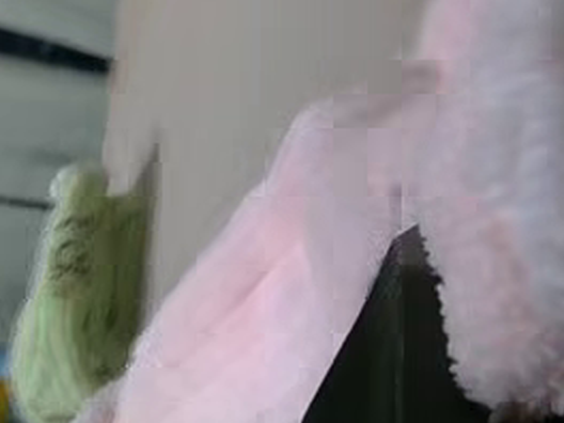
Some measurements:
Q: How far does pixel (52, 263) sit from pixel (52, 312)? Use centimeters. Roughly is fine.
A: 3 cm
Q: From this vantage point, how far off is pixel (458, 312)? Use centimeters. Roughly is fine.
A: 6 cm
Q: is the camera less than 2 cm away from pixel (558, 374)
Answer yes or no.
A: no
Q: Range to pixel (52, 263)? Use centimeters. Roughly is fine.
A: 56 cm
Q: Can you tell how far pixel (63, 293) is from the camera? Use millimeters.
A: 552 mm
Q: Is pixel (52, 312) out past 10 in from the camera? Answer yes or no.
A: yes
